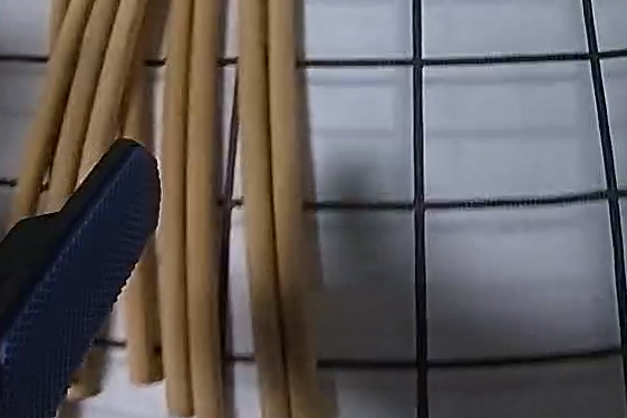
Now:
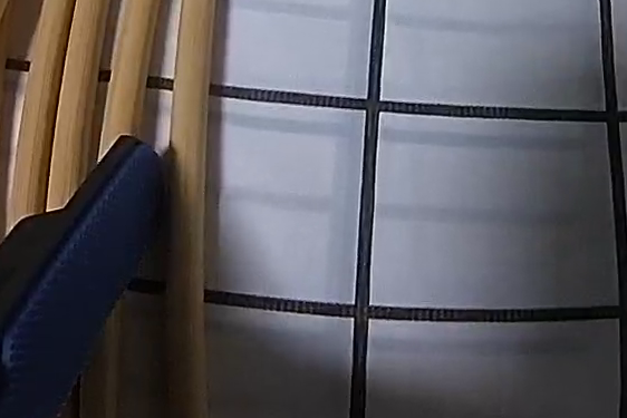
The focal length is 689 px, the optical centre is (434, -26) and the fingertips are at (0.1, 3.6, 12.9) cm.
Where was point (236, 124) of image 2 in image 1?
[321, 85]
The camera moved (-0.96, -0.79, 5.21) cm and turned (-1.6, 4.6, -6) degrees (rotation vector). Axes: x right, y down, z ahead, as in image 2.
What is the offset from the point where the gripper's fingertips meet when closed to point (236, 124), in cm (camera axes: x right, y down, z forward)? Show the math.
In image 1: (321, 85)
Lens distortion: small
Corrected for the turn = (321, 85) rotated by (1.6, -4.6, 6) degrees = (254, 52)
Parallax in y = 52 - 124 = -72 px
Pixels from centre = 52 - (-26) = 78 px
Depth = (focal length * move down - pixels from centre * move ahead) / parallax = (689 * (-0.79) - 78 * 5.21) / (-72) = (-544.31 - 406.38) / (-72) = -950.69 / (-72) = 13.2 cm
Right of the camera ≈ -4.0 cm
Down from the camera ≈ 3.0 cm
Offset = (right, down, depth) - fingertips = (-4.0, 3.0, 13.2) - (0.1, 3.6, 12.9) = (-4.1, -0.6, 0.3) cm
Is that point where the fingertips would close? maybe
